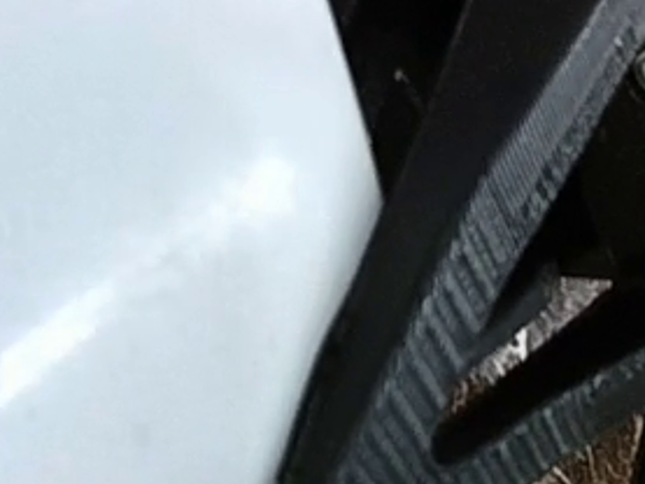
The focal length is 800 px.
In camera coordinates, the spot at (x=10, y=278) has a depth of 5.1 cm.
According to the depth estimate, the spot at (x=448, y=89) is 7.8 cm from the camera.
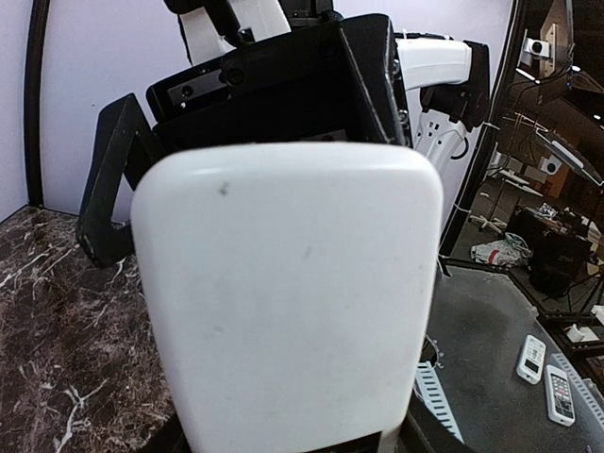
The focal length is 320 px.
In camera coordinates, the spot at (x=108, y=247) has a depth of 9.1 cm.
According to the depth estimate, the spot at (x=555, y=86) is 51.7 cm from the camera.
